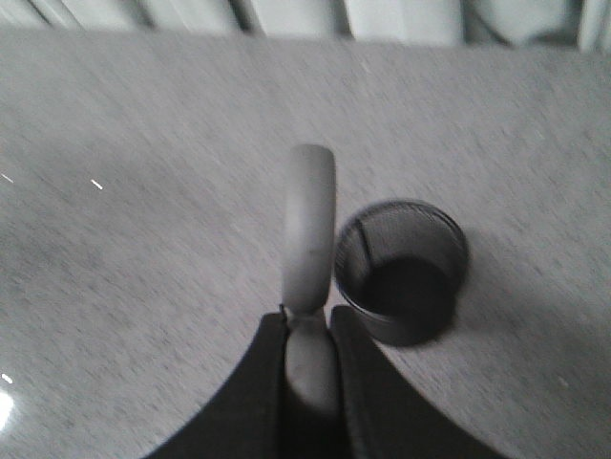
How far is the bucket from where the picture was taken? Use cm. Don't guess: give "unknown" if it isn't shown.
Answer:
40.0
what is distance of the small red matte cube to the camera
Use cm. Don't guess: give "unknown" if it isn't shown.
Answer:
unknown
Give me the depth of point column 486, row 214. Use cm.
Answer:
41.2
